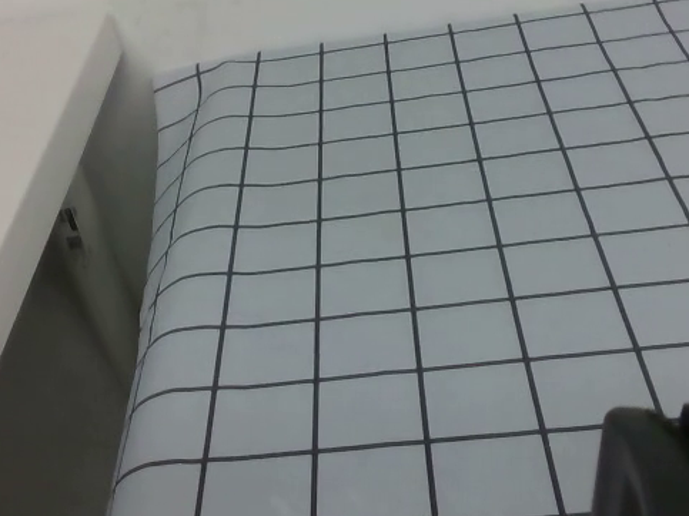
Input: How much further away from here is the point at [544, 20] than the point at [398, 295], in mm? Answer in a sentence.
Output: Behind the point at [398, 295], at a greater camera distance, sits the point at [544, 20], by 214 mm.
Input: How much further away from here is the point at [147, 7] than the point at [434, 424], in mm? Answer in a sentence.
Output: Behind the point at [434, 424], at a greater camera distance, sits the point at [147, 7], by 275 mm.
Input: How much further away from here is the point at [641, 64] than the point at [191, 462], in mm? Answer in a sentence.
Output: Behind the point at [191, 462], at a greater camera distance, sits the point at [641, 64], by 213 mm.
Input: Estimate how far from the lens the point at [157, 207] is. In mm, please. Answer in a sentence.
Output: The estimated depth of the point at [157, 207] from the camera is 593 mm.
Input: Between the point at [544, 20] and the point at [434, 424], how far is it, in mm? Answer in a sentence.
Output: The point at [434, 424] and the point at [544, 20] are 396 mm apart.
